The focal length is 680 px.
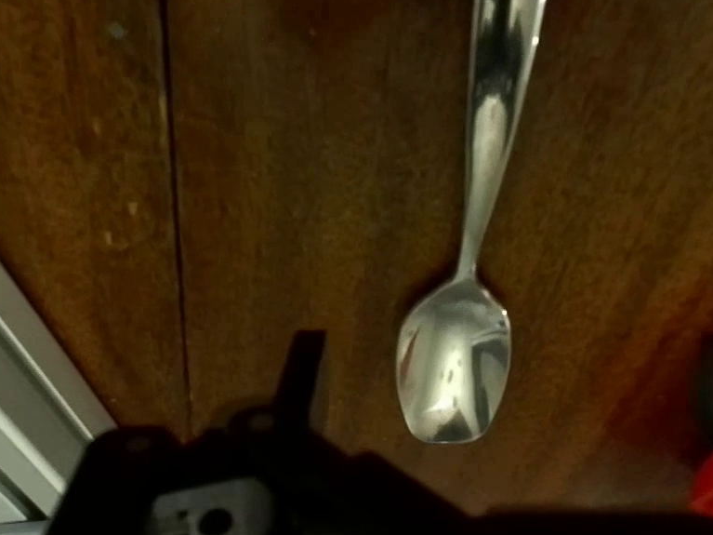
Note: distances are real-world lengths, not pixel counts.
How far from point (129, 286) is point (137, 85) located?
74 mm

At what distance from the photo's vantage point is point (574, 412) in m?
0.262

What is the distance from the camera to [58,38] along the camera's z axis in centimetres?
17.1

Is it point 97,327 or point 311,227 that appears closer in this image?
point 311,227

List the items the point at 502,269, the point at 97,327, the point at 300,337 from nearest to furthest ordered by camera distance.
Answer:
the point at 300,337 < the point at 502,269 < the point at 97,327

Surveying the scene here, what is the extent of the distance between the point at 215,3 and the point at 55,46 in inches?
1.69

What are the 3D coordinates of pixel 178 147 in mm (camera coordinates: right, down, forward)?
(-49, -33, 191)

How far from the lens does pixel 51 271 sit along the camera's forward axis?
22.4 centimetres

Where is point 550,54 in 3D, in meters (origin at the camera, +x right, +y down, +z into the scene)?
(0.048, -0.053, 0.169)

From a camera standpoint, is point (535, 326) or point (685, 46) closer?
point (685, 46)

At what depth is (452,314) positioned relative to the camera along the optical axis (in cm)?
21.2

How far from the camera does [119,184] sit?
200 mm

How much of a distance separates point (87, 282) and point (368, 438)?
0.412 feet

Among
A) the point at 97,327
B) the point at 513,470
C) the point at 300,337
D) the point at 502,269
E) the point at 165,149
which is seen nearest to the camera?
the point at 300,337

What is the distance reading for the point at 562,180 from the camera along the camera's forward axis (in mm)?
192

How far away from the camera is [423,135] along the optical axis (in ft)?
0.605

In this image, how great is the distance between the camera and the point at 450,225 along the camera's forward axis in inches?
8.06

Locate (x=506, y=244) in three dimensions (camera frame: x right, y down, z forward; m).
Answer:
(0.046, -0.007, 0.208)

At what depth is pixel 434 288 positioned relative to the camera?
0.726 feet

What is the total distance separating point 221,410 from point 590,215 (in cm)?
15.8

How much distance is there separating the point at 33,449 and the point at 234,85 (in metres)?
0.136

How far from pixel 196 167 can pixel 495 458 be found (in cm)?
17.6

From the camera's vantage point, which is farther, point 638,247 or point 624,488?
point 624,488
